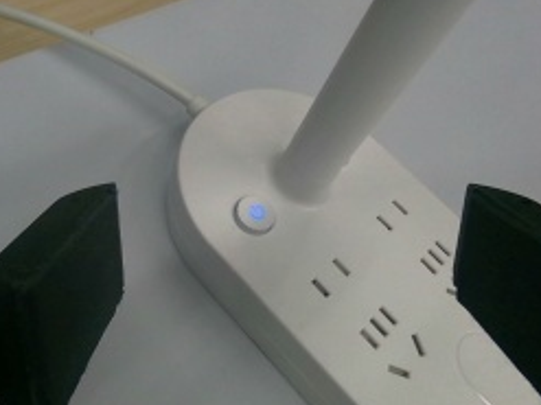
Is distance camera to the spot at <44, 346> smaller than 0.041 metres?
No.
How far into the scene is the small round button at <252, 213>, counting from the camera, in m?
About 0.178 metres from the camera.
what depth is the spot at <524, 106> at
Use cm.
Somewhere near 33.4 centimetres.
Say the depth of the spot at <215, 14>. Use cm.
It's 28.1 centimetres away.
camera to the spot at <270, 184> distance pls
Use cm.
Around 18.9 centimetres.
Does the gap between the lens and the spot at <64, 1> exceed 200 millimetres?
Yes.
